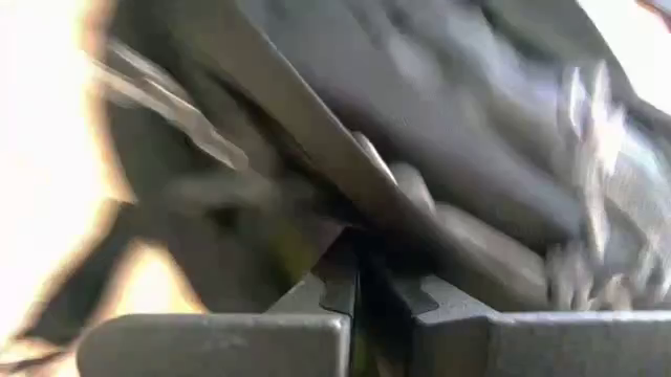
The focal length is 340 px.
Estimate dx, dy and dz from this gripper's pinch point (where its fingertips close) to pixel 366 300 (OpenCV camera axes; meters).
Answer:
(-0.002, 0.011, -0.018)

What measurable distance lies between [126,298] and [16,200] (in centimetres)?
6.7

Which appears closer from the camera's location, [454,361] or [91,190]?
[454,361]

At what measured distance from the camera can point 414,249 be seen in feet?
0.289

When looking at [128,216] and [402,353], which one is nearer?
[402,353]

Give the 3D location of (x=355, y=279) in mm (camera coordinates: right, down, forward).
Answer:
(4, 19, 73)

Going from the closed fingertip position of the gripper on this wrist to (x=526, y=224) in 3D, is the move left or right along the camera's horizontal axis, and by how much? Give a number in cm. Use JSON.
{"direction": "right", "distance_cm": 5.6}

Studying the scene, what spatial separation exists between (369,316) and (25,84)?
20.5 cm

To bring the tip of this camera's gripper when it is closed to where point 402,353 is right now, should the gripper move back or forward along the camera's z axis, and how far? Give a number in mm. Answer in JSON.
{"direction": "back", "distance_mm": 44}

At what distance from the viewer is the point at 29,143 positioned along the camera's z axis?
0.164 meters

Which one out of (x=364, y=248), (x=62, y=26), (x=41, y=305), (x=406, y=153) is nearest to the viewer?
(x=364, y=248)

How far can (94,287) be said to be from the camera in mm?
156

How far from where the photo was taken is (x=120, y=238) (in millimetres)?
165

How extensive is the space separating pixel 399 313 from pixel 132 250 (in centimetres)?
14.9

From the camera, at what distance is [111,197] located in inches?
6.67

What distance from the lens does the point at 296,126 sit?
0.096 meters

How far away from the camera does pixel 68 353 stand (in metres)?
0.145

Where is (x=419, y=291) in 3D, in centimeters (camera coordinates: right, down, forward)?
(1.7, 2.0, 6.6)

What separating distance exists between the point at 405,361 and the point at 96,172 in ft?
0.578

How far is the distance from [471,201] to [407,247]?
1.58 inches

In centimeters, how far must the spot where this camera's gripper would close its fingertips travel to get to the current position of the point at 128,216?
12.9

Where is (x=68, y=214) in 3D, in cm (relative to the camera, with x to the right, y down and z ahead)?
(-12.7, 1.2, 16.1)

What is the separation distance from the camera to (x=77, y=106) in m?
0.177

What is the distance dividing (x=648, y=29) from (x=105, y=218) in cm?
64.6

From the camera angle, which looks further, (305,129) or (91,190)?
(91,190)

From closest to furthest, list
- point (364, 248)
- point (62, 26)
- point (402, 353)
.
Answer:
point (402, 353) → point (364, 248) → point (62, 26)

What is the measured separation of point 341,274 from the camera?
7.4 cm
